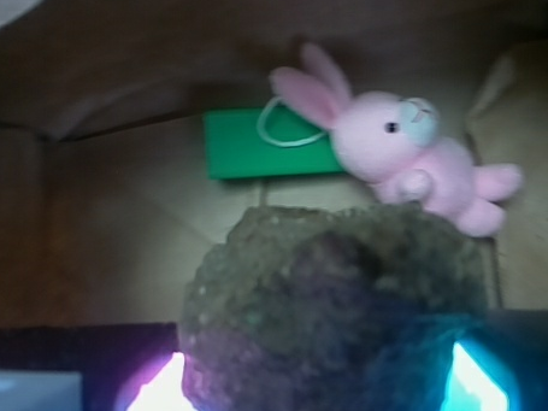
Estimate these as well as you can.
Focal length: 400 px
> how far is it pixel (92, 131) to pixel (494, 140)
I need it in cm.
About 21.2 centimetres.
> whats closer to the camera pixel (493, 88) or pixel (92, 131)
Pixel (493, 88).
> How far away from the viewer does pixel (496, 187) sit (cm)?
About 17.5 centimetres.
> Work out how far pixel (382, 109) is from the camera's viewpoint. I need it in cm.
About 17.3 centimetres.
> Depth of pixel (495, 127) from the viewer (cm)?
About 18.8 centimetres.
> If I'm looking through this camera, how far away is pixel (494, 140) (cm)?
About 18.8 centimetres.
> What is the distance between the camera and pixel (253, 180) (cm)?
About 20.7 centimetres.
